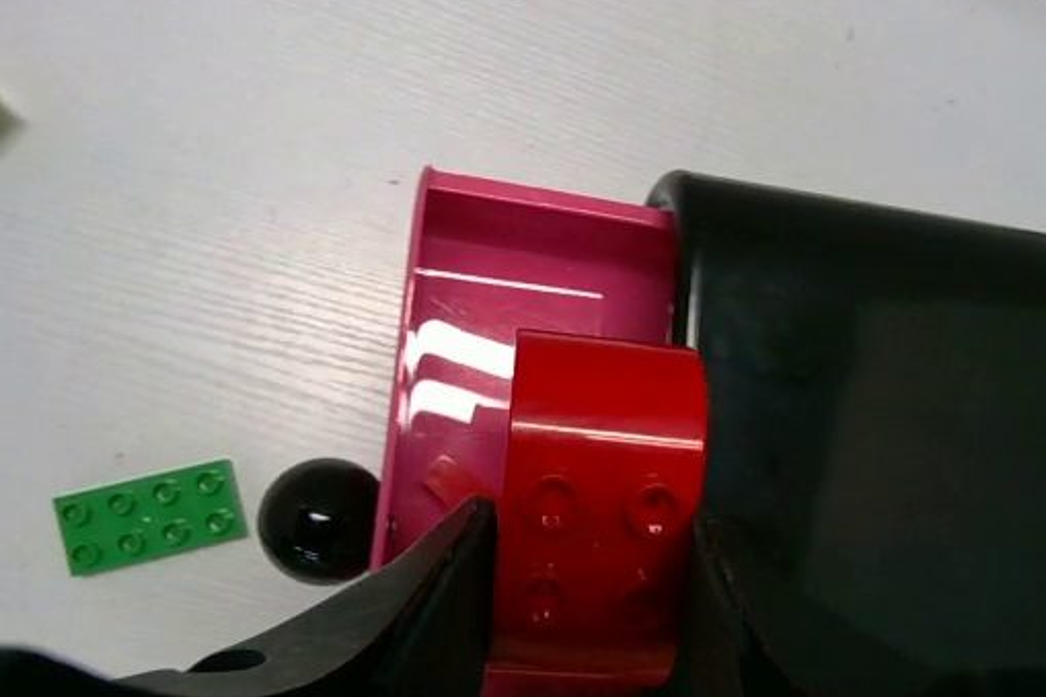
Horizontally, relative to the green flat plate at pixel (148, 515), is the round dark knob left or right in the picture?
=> right
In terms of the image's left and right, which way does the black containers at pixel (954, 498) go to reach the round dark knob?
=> left
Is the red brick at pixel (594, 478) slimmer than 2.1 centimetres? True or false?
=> false
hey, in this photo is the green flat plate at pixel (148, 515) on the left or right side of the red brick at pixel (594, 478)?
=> left
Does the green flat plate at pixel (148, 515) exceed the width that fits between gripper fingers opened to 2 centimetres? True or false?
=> true
